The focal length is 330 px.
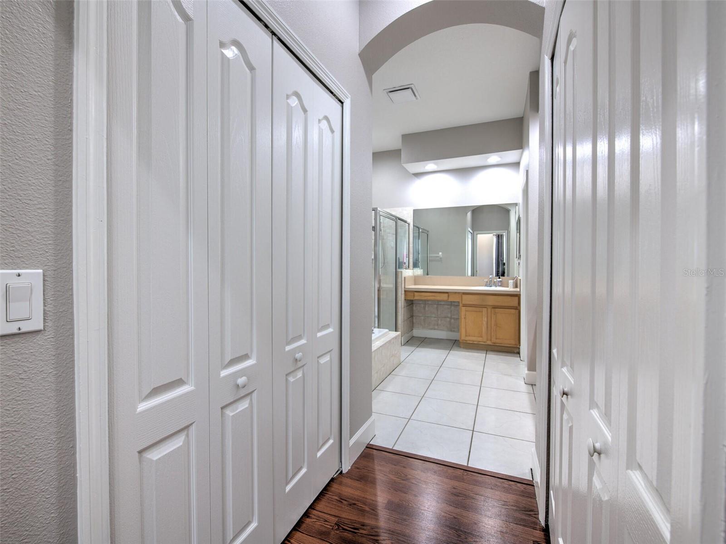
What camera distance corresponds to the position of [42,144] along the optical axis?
0.64m

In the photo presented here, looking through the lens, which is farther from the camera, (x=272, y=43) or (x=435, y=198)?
(x=435, y=198)

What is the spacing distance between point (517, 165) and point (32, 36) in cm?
469

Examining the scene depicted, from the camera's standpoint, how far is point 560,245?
46.9 inches

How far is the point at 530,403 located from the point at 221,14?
10.4 ft

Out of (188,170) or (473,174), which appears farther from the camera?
(473,174)

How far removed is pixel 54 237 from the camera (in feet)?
2.16

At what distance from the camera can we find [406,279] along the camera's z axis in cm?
477

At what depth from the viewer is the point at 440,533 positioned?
4.76 ft

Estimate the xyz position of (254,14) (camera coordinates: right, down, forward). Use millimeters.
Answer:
(-394, -937, 1194)

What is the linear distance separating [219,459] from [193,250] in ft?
2.22

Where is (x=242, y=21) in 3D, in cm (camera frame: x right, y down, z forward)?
(-41, -86, 112)

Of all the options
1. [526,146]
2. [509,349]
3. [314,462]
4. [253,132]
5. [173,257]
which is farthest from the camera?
[509,349]

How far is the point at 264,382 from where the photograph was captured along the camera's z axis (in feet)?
4.17

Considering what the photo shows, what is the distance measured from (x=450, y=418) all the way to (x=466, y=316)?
2042mm

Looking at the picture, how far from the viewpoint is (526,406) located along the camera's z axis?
2.70 meters

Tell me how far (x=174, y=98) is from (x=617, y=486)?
1334 mm

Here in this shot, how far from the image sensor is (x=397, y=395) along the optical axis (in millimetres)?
2947

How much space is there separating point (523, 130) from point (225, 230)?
3.66 metres

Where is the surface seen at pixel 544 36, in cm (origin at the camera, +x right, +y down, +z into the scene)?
(85, -110, 153)

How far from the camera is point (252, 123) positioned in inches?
46.4

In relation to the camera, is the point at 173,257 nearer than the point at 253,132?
Yes

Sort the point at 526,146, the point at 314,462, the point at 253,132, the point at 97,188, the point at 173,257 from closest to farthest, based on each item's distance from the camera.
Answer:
the point at 97,188 → the point at 173,257 → the point at 253,132 → the point at 314,462 → the point at 526,146
